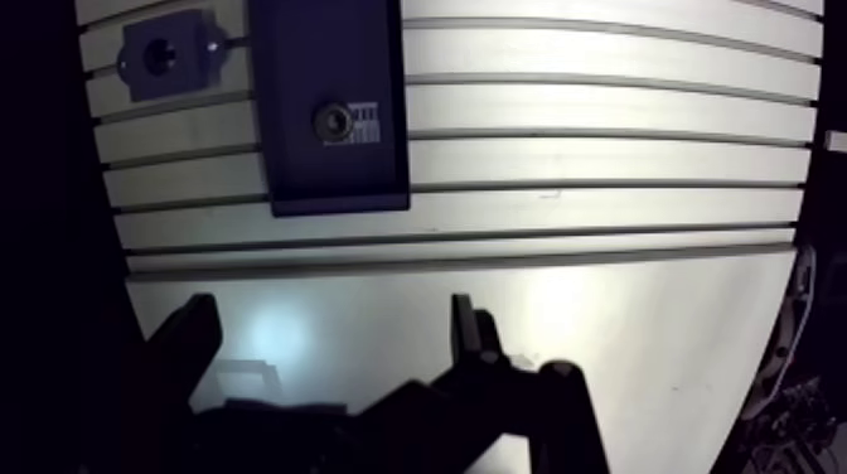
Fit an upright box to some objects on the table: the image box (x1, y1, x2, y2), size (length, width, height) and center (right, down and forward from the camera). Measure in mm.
purple block with hole: [117, 9, 226, 102]; [111, 74, 30]; [-231, -167, 375] mm

